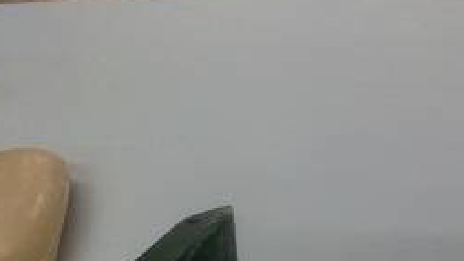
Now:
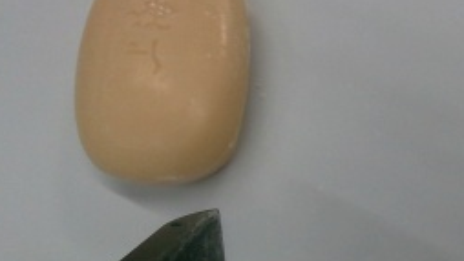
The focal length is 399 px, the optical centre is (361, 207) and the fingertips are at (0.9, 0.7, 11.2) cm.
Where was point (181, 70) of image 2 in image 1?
out of view
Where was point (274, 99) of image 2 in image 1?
[97, 230]
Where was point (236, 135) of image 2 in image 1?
[49, 257]
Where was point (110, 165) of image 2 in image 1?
out of view
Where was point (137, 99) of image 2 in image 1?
out of view
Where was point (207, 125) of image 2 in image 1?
[11, 257]
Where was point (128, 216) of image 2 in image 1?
out of view
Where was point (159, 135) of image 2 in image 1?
out of view
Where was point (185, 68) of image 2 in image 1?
out of view
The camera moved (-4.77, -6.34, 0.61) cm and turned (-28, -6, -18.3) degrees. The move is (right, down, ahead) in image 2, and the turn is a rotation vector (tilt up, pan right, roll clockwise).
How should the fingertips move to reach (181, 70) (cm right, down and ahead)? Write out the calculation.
In image 1: out of view, so can't triangulate
Depth ≈ 12.7 cm
Right of the camera = (x − centre x) × depth ÷ focal length = (181 − 361) × 12.7 ÷ 399 = -5.7 cm
Down from the camera = (y − centre y) × depth ÷ focal length = (70 − 207) × 12.7 ÷ 399 = -4.4 cm
From the fingertips = (right, down, depth) − fingertips = (-5.7, -4.4, 12.7) − (0.9, 0.7, 11.2) = (-6.6, -5.1, 1.5) cm
Between the fingers? no
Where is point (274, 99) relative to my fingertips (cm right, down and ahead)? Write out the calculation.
In image 1: (97, 230)
Lens distortion: small
Corrected for the turn = (97, 230) rotated by (28, 6, 18.3) degrees = (159, -58)
Disparity in y = -58 − 99 = -157 px
Pixels from centre = -58 − 207 = -265 px
Depth = (focal length × move down − pixels from centre × move ahead) ÷ disparity = (399 × (-6.34) − (-265) × 0.61) ÷ (-157) = (-2529.66 − (-161.65)) ÷ (-157) = -2368.01 ÷ (-157) = 15.1 cm
Right of the camera = (x − centre x) × depth ÷ focal length = (274 − 361) × 15.1 ÷ 399 = -3.3 cm
Down from the camera = (y − centre y) × depth ÷ focal length = (99 − 207) × 15.1 ÷ 399 = -4.1 cm
From the fingertips = (right, down, depth) − fingertips = (-3.3, -4.1, 15.1) − (0.9, 0.7, 11.2) = (-4.2, -4.8, 3.9) cm
Between the fingers? no
